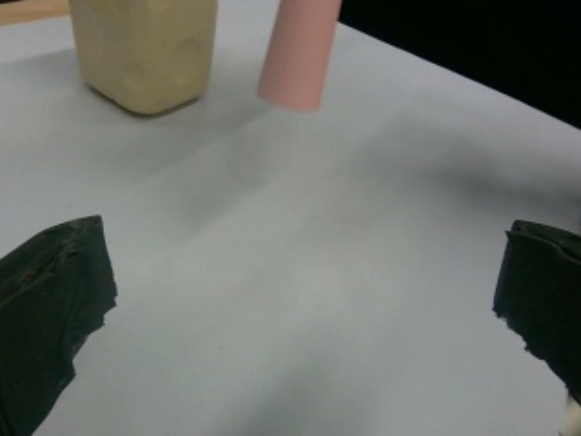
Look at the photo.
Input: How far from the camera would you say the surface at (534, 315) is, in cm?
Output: Approximately 8.1 centimetres
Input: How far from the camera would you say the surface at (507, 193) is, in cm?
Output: Approximately 33.9 centimetres
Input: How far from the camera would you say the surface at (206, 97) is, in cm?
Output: Approximately 33.5 centimetres
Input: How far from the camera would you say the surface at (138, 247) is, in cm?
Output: Approximately 20.9 centimetres
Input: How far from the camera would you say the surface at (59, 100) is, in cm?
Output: Approximately 28.3 centimetres
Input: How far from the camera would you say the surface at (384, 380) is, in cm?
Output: Approximately 19.1 centimetres
